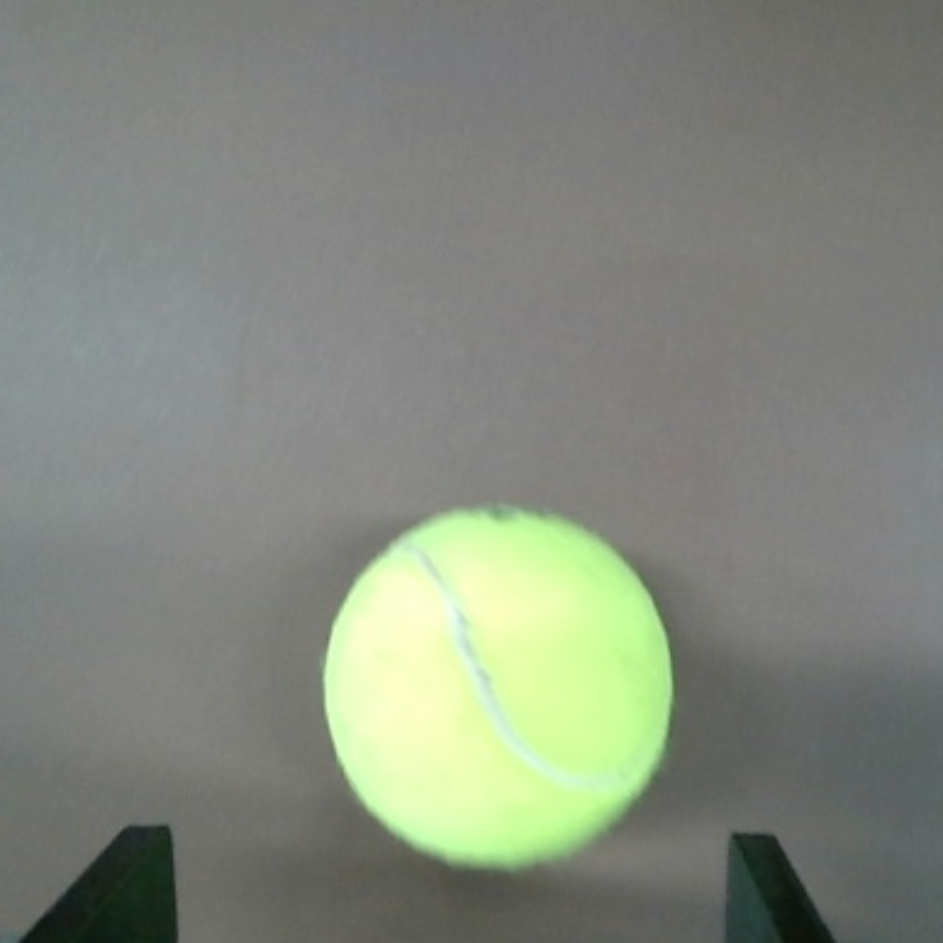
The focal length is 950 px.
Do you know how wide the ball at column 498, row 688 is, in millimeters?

69

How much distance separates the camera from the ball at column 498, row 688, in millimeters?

171

